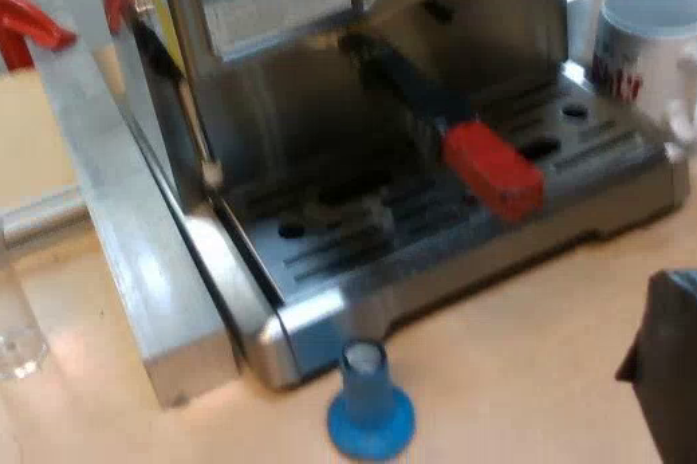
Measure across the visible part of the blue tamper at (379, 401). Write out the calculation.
True size ≈ 4.4 cm
Opposite edges: (334, 398), (412, 404)
Size in pixels = √((412 - 334)² + (404 - 398)²) = 78 px
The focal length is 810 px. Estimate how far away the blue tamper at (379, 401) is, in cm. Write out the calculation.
Depth = focal length · true size / size in pixels = 810 · 4.4 / 78 = 45.7 cm
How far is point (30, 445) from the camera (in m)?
0.495
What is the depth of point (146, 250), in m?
0.536
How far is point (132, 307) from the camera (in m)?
0.499
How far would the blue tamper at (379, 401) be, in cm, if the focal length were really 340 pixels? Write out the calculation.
Depth = focal length · true size / size in pixels = 340 · 4.4 / 78 = 19.2 cm
